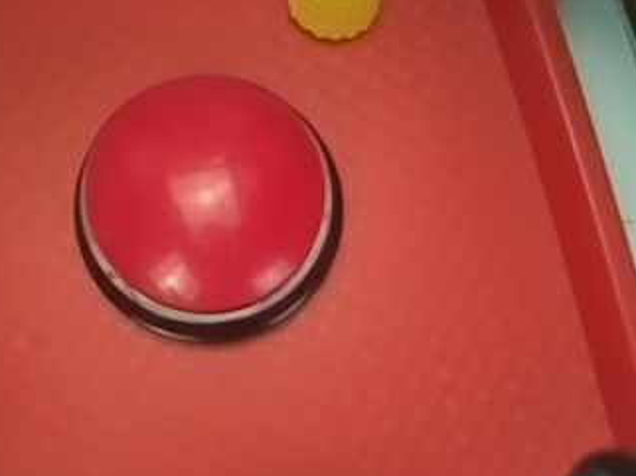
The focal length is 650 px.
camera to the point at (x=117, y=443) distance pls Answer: approx. 8.2 inches
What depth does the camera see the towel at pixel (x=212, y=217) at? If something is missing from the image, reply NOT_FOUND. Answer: NOT_FOUND
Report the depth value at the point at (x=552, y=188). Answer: approx. 9.2 inches
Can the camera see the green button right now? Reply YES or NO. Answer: NO
